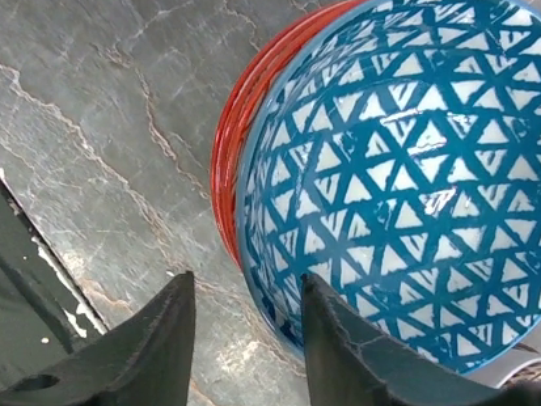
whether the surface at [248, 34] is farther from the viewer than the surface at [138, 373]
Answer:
yep
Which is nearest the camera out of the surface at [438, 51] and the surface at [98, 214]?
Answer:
the surface at [438, 51]
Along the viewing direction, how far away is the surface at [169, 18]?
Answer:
~20.7cm
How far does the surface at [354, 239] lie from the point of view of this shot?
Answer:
~19.1cm
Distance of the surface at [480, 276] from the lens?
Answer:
~18.2cm
